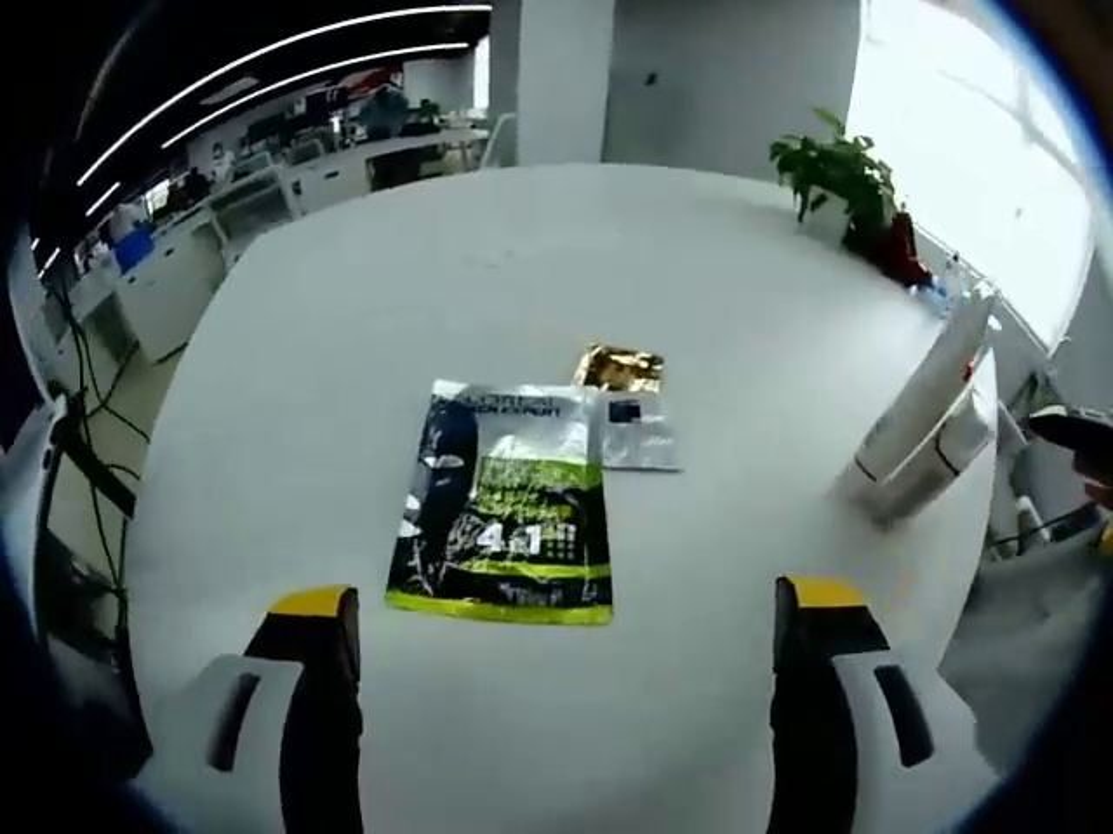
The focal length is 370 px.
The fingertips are six centimetres off the table.
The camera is nineteen centimetres above the table.
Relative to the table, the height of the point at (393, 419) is zero centimetres.
